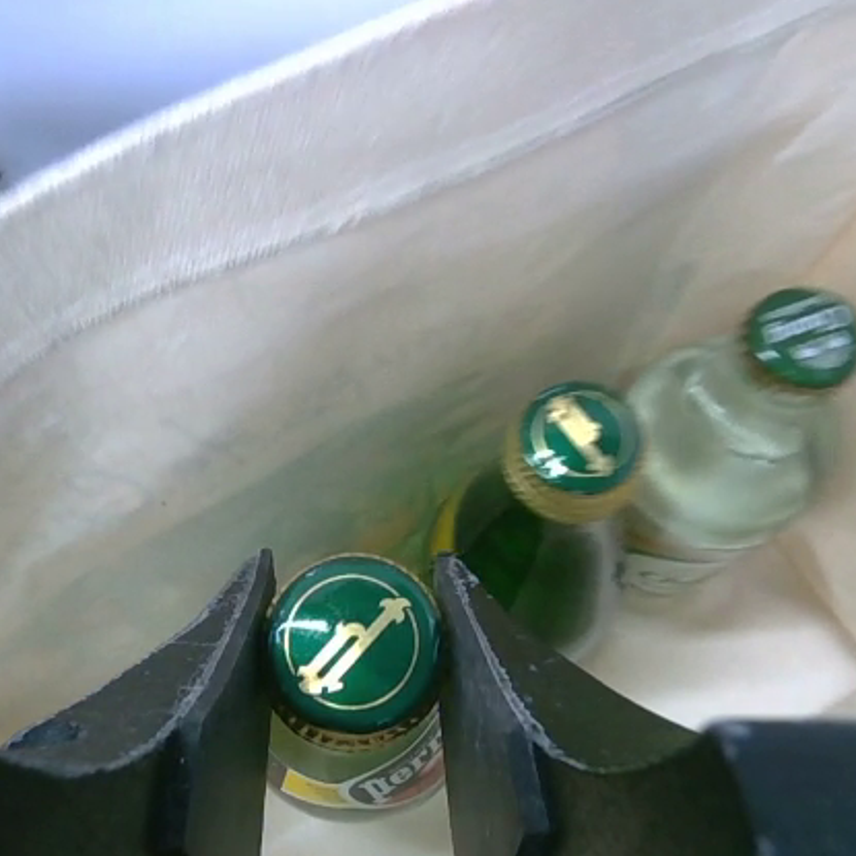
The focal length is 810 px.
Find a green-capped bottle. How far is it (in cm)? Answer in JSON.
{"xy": [355, 621], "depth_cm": 10.7}
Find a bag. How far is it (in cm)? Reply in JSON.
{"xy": [254, 322], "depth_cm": 14.3}
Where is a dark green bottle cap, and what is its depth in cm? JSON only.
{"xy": [805, 333], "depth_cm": 18.5}
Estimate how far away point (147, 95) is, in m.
0.43
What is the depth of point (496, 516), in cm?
20.6
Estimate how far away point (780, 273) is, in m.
0.22
